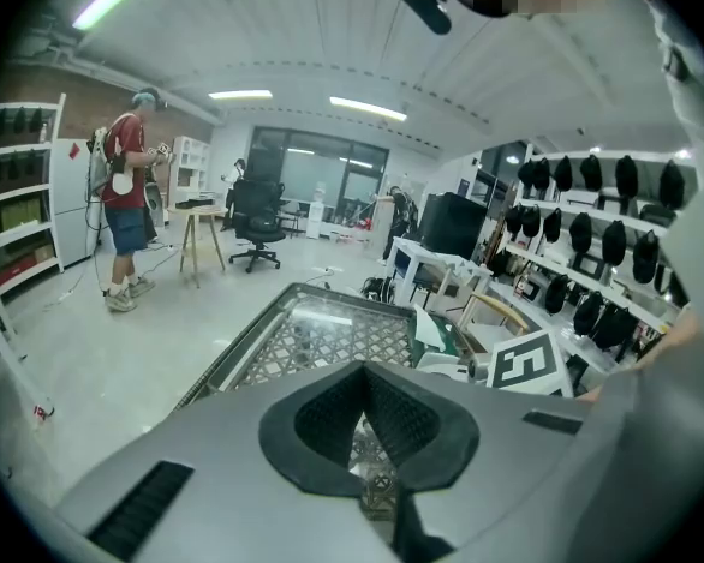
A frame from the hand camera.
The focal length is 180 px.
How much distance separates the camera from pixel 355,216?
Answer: Around 435.4 centimeters
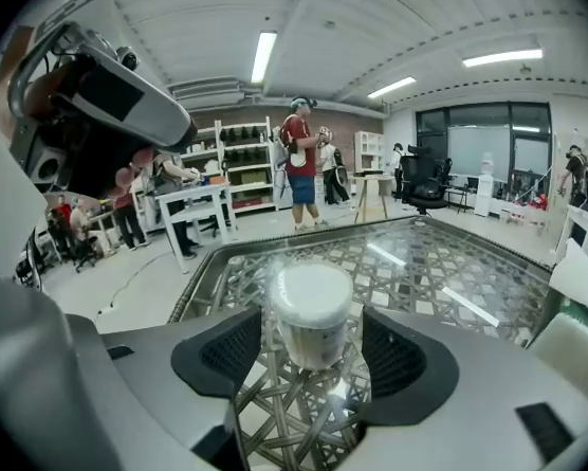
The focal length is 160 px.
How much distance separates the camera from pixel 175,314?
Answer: Around 16.7 centimeters
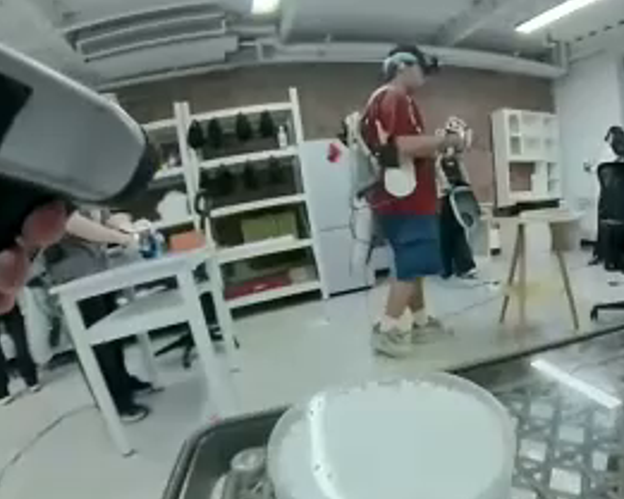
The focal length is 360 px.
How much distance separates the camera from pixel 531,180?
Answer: Around 444.4 centimeters
